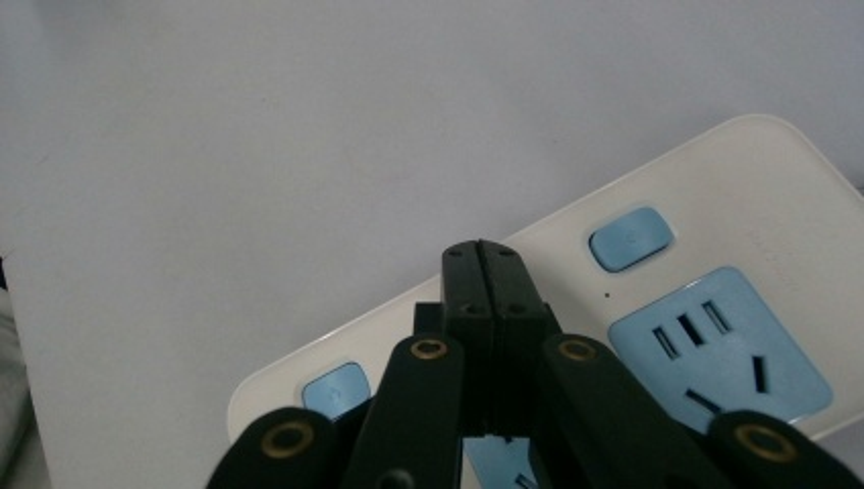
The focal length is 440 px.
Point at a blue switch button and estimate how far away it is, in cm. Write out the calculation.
Pixel: (630, 239)
Edge pixels: (596, 257), (664, 220)
Apparent size = √((664 − 596)² + (257 − 220)²) = 77 px
Actual size ≈ 1.9 cm
Depth = focal length × actual size ÷ apparent size = 440 × 1.9 ÷ 77 = 10.9 cm
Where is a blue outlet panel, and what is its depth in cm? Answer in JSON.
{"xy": [718, 345], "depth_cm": 9.8}
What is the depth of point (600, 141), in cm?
14.6
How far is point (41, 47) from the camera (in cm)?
22.0
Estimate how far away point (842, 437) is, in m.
0.112
